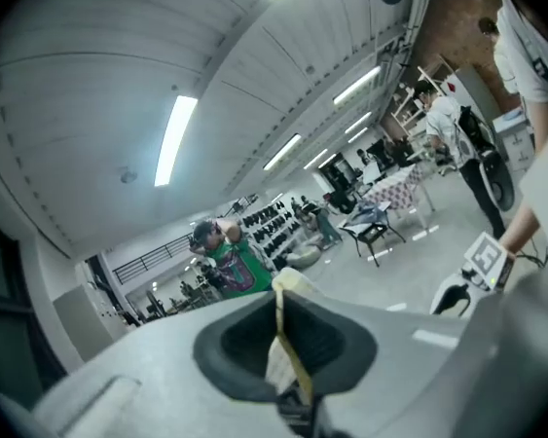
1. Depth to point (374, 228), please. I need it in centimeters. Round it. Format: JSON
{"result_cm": 201}
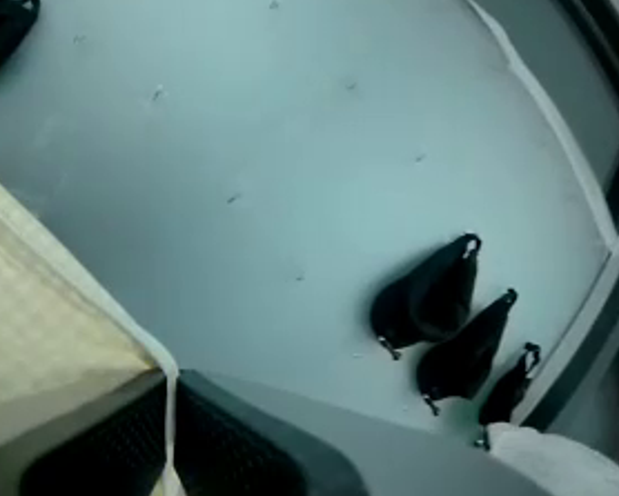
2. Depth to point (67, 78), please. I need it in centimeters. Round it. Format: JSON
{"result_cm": 45}
